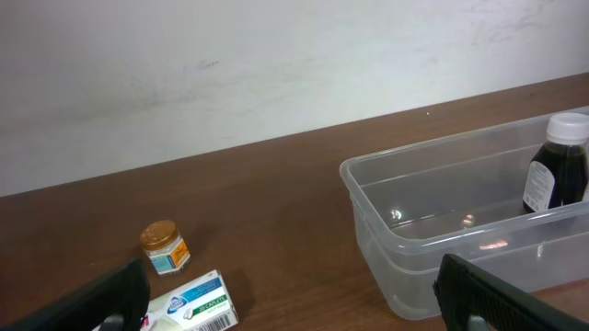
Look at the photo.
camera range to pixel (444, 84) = 0.644m
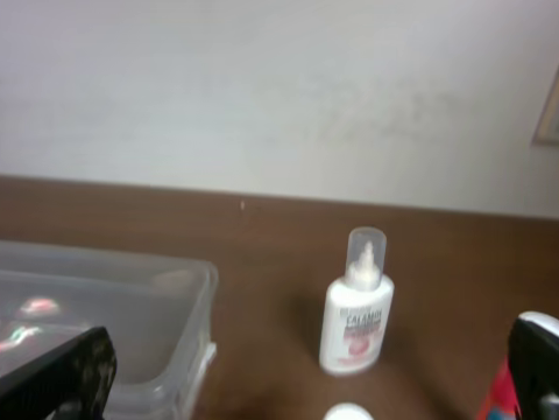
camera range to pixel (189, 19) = 0.549m
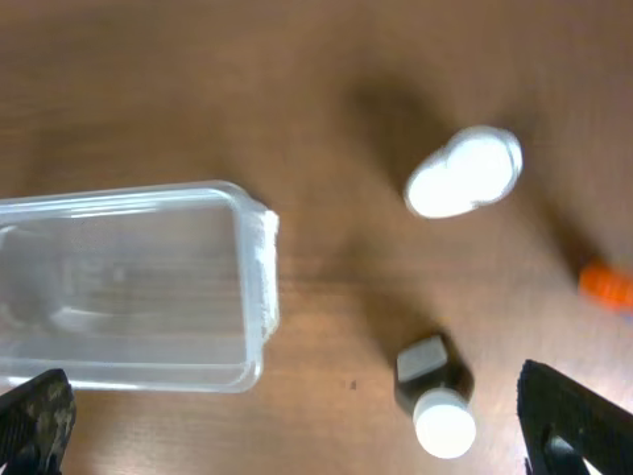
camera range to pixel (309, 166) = 0.348m
